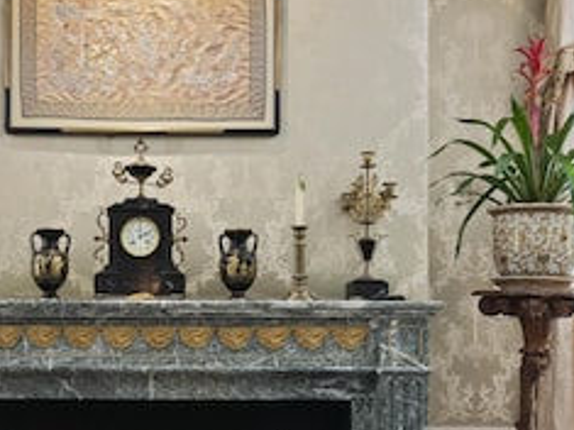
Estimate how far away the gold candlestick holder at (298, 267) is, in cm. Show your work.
Endpoints: (300, 223), (300, 300)
True size ~ 25.3 cm
Apparent size = 300 - 223 = 77 px
Focal length ~ 1000 px
Distance from the camera = focal length * true size / apparent size = 1000 * 25.3 / 77 = 328.6 cm
